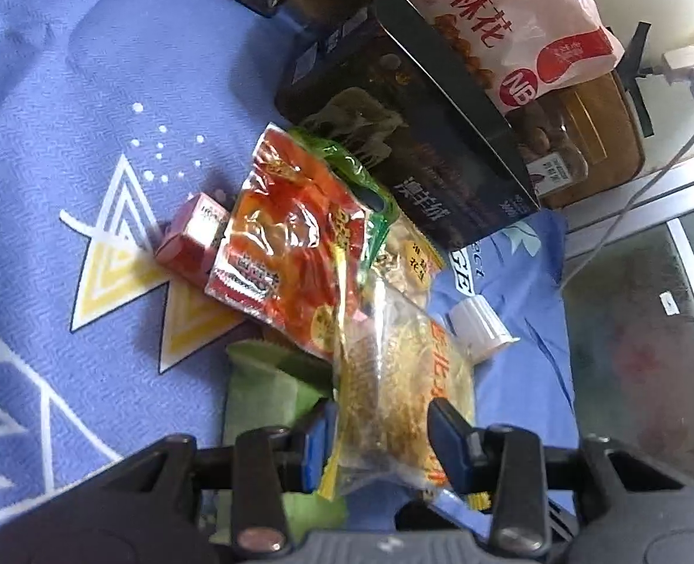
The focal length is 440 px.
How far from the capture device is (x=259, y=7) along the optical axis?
28.3 cm

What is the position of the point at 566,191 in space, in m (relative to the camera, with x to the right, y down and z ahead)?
(0.353, -0.152, 0.639)

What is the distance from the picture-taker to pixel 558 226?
2.148 ft

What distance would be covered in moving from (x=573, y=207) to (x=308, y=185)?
0.643 m

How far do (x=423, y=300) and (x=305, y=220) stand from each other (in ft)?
0.380

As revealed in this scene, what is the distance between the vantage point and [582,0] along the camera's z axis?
0.303m

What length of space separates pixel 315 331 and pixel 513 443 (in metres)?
0.093

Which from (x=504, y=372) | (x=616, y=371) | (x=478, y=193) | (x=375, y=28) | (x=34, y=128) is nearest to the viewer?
(x=34, y=128)

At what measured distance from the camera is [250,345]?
0.529 feet

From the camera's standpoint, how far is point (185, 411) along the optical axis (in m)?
0.144

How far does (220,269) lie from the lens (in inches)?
5.82

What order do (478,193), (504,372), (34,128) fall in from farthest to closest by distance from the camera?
(504,372)
(478,193)
(34,128)

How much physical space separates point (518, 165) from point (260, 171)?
263 mm

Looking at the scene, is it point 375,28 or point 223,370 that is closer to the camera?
point 223,370

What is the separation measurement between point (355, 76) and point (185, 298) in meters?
0.163

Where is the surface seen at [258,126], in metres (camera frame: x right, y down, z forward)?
(-0.051, -0.087, 0.233)

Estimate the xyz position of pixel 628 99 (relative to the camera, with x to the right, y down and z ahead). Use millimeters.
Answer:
(363, -251, 456)

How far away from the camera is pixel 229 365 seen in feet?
0.545

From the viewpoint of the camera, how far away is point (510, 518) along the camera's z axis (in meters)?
0.061

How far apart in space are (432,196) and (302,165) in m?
0.137

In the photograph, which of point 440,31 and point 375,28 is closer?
point 375,28

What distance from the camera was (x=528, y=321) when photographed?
1.534 feet
